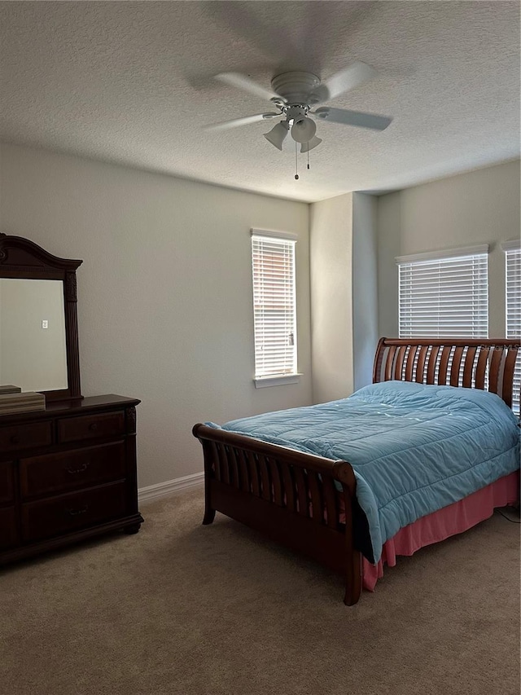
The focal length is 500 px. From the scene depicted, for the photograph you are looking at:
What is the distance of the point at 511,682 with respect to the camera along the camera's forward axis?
1.95m

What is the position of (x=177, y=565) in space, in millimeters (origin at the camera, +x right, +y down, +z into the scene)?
(-490, 1288, 2967)

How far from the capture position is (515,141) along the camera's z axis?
11.7ft

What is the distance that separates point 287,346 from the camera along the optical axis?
5.23m

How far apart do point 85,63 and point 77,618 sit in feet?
8.78

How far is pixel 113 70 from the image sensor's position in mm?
2447

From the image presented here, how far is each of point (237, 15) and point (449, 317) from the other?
328 cm

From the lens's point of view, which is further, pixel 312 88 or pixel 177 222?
pixel 177 222

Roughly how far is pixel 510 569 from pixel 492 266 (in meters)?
2.44

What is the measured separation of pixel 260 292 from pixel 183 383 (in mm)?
1247

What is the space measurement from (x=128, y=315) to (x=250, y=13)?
8.17 feet

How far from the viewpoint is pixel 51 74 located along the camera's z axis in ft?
8.10

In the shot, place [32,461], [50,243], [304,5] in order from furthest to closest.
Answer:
1. [50,243]
2. [32,461]
3. [304,5]

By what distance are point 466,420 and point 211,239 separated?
263cm

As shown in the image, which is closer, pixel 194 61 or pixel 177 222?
pixel 194 61

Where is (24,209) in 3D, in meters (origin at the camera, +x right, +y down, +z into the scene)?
(-1.65, -0.96, 3.49)

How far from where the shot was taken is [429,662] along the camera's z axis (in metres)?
2.07

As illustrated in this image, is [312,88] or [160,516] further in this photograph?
[160,516]

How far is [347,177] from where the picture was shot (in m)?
4.37

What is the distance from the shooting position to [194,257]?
4430 mm

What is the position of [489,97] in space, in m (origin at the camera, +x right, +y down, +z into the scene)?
(1.30, -1.42, 2.85)

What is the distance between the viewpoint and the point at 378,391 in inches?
169

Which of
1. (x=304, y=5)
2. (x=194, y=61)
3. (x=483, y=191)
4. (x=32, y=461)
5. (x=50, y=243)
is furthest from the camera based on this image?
(x=483, y=191)
